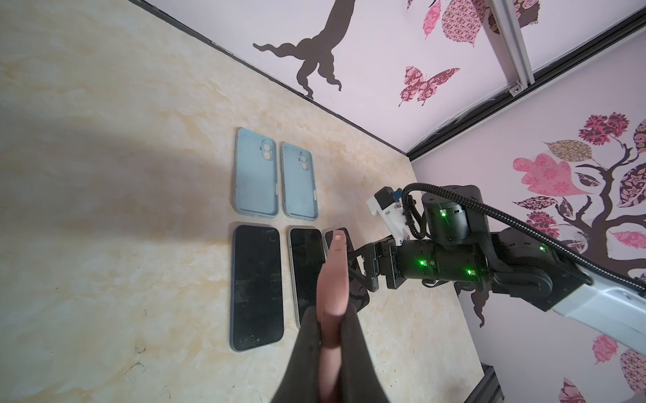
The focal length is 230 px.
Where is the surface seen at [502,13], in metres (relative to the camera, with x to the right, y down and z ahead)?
(0.390, -0.369, 0.498)

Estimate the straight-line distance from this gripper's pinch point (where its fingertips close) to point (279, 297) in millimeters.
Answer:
253

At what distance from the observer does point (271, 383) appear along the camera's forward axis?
0.28m

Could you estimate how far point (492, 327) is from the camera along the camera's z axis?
714 millimetres

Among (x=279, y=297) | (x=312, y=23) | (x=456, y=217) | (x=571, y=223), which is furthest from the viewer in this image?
(x=571, y=223)

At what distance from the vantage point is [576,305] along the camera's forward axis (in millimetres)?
247

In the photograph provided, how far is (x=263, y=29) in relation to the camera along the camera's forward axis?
471 millimetres

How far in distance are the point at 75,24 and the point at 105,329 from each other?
35.1 centimetres

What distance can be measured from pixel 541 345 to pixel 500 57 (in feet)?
2.53

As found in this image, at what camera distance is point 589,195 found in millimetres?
611

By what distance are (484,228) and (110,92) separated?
0.50 meters

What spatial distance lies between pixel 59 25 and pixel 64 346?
0.34 metres

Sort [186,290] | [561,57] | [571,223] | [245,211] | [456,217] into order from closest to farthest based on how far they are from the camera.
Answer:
[186,290] → [456,217] → [245,211] → [571,223] → [561,57]

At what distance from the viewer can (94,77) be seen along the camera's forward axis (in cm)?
28.1

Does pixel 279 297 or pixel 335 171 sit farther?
pixel 335 171

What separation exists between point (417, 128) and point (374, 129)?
18.2 cm

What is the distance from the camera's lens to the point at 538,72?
2.334 ft

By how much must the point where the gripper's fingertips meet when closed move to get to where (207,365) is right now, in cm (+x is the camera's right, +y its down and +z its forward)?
(-12.9, 12.7, 15.1)

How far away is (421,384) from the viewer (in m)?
0.46

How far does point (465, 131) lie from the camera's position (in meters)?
0.86

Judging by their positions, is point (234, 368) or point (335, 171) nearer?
point (234, 368)

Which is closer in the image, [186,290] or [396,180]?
[186,290]

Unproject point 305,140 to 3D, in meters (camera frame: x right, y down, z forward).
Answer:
(-0.048, -0.109, 0.515)

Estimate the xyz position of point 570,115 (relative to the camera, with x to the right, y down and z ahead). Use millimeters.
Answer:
(717, -209, 663)

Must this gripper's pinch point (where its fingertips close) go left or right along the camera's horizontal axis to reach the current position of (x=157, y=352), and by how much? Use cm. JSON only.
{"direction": "left", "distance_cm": 16.7}

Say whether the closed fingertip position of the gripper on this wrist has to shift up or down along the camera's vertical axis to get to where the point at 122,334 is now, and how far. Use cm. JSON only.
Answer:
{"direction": "down", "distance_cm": 7.6}

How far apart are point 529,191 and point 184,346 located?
92.1cm
